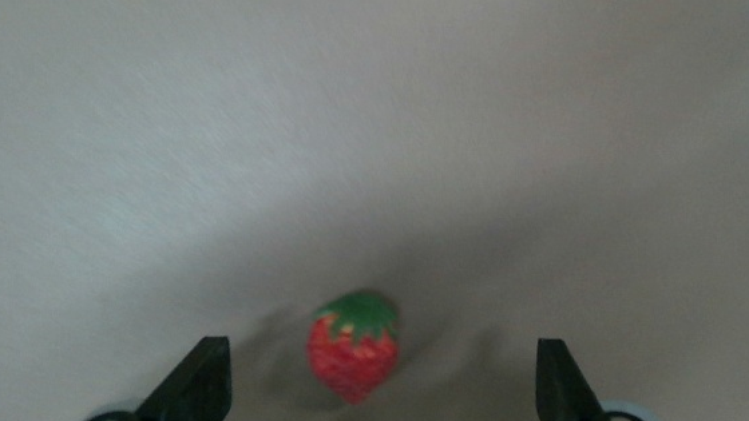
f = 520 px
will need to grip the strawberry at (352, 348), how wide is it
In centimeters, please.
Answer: 3.5 centimeters
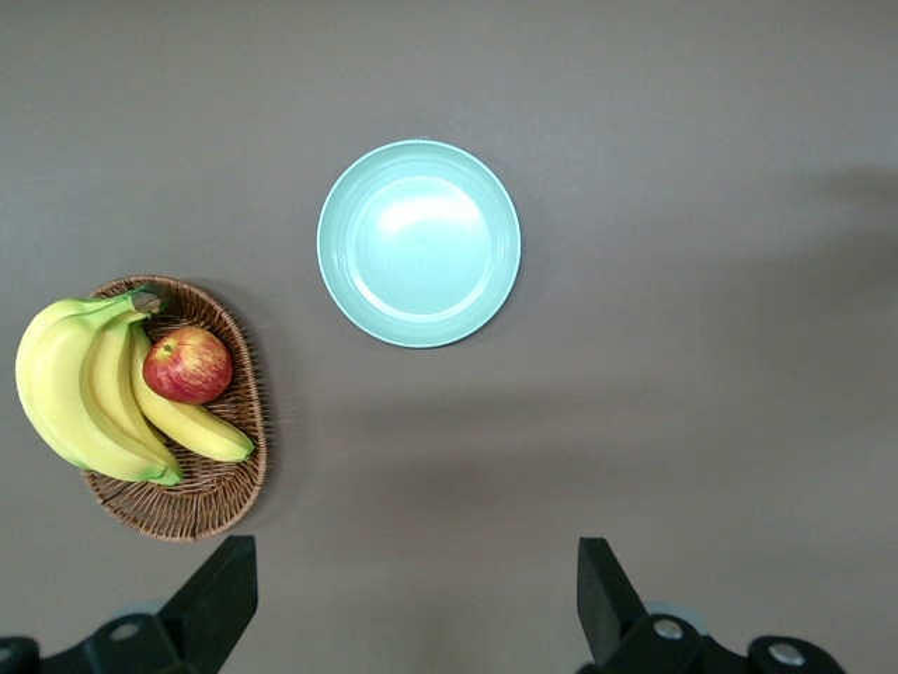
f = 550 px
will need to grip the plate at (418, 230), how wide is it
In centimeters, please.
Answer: 19.6 centimeters
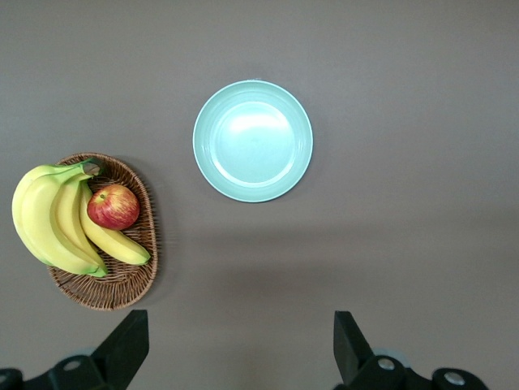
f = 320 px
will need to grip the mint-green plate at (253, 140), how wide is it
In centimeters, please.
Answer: 19.7 centimeters
